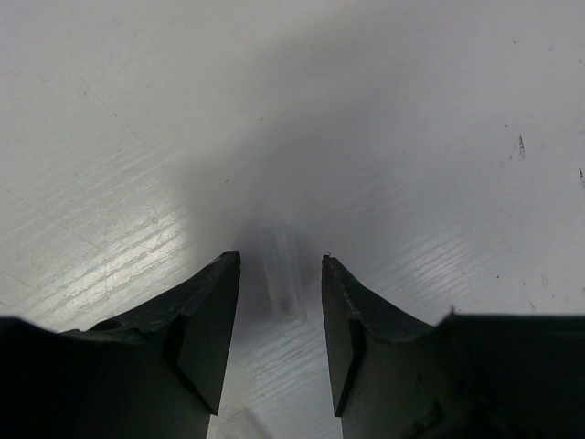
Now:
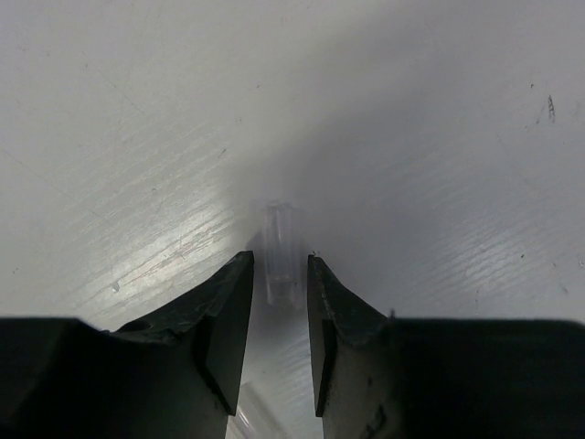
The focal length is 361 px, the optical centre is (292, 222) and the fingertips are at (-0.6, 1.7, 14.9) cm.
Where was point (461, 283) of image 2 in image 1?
[445, 303]
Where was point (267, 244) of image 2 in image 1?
[265, 260]
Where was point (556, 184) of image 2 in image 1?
[525, 213]
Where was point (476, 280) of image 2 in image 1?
[458, 299]
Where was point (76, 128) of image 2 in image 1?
[73, 157]
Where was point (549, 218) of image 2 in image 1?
[520, 243]
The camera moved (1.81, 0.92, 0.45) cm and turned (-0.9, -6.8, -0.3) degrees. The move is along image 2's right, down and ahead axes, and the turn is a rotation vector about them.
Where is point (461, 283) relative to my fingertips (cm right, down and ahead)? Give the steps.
Same point in image 1: (445, 303)
Lens distortion: small
Without the rotation = (445, 303) rotated by (0.9, 6.8, 0.3) degrees = (497, 303)
Parallax in x = 497 - 461 = 36 px
Pixels from centre = 497 - 292 = 205 px
Depth = (focal length * move right - pixels from centre * move ahead) / parallax = (361 * 1.81 - 205 * 0.45) / 36 = (653.41 - 92.25) / 36 = 561.16 / 36 = 15.6 cm
Right of the camera = (x - centre x) * depth / focal length = (461 - 292) * 15.6 / 361 = 7.3 cm
Down from the camera = (y - centre y) * depth / focal length = (283 - 222) * 15.6 / 361 = 2.6 cm
From the fingertips = (right, down, depth) - fingertips = (7.3, 2.6, 15.6) - (-0.6, 1.7, 14.9) = (7.9, 0.9, 0.7) cm
Would the fingertips close on that exact spot? no
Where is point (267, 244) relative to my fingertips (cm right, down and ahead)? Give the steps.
Same point in image 1: (265, 260)
Lens distortion: small
Without the rotation = (265, 260) rotated by (0.9, 6.8, 0.3) degrees = (308, 254)
Parallax in x = 308 - 267 = 41 px
Pixels from centre = 308 - 292 = 16 px
Depth = (focal length * move right - pixels from centre * move ahead) / parallax = (361 * 1.81 - 16 * 0.45) / 41 = (653.41 - 7.2) / 41 = 646.21 / 41 = 15.8 cm
Right of the camera = (x - centre x) * depth / focal length = (267 - 292) * 15.8 / 361 = -1.1 cm
Down from the camera = (y - centre y) * depth / focal length = (244 - 222) * 15.8 / 361 = 1.0 cm
From the fingertips = (right, down, depth) - fingertips = (-1.1, 1.0, 15.8) - (-0.6, 1.7, 14.9) = (-0.5, -0.7, 0.9) cm
Would the fingertips close on that exact spot? maybe
